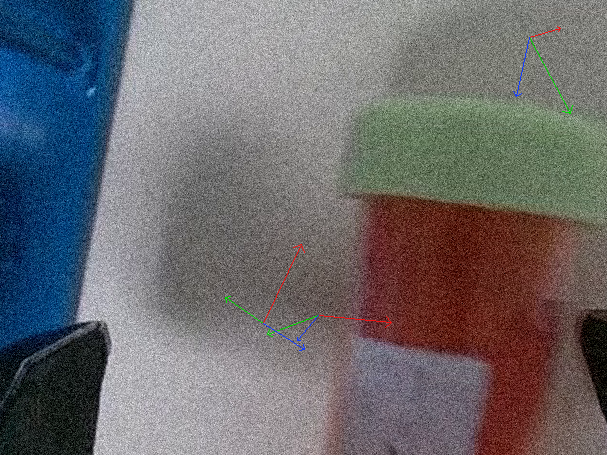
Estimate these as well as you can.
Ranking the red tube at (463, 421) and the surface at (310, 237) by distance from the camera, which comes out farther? the surface at (310, 237)
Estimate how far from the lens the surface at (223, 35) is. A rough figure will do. roughly 12 cm
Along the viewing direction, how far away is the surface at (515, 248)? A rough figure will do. roughly 9 cm
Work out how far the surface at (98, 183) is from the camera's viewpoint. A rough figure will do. roughly 13 cm
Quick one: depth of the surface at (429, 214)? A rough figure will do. roughly 9 cm
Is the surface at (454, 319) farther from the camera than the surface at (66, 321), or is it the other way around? the surface at (66, 321)
